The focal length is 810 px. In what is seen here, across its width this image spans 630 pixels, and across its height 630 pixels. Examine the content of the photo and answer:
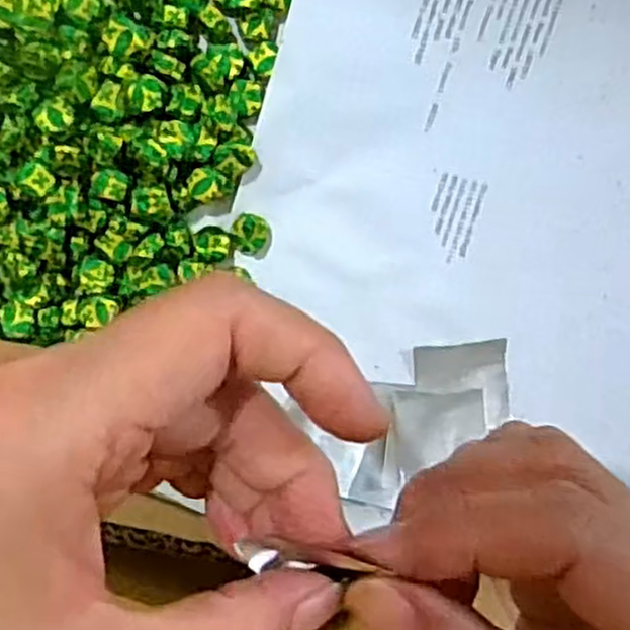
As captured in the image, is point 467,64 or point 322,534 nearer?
point 322,534

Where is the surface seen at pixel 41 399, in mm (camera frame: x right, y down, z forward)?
(-44, 13, 131)

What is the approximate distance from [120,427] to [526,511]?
80mm

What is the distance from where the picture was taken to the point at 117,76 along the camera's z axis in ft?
0.795

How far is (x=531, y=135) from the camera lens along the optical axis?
277 mm

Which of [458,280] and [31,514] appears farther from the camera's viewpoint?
[458,280]

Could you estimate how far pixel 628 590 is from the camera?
16.0 centimetres

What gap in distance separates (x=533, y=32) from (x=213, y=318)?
0.591 ft

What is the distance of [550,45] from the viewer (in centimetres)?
26.8

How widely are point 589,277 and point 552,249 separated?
0.056 ft

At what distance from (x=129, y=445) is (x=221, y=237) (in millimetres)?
138

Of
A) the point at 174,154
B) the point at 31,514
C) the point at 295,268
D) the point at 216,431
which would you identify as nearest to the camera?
the point at 31,514

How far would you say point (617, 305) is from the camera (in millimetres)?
296

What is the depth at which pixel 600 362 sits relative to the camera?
0.301m

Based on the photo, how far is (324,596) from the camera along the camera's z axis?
0.171 meters

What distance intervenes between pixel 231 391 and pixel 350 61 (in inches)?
5.40

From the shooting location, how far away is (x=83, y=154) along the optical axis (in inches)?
9.73

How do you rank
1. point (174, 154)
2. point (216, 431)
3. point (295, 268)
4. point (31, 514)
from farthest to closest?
point (295, 268) → point (174, 154) → point (216, 431) → point (31, 514)

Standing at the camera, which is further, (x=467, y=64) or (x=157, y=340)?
(x=467, y=64)

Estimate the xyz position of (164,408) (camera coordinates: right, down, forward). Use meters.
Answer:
(-0.026, 0.016, 0.142)

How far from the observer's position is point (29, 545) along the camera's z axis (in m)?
0.134

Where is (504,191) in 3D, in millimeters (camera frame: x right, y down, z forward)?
(67, -44, 283)

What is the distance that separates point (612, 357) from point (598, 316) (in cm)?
1.6
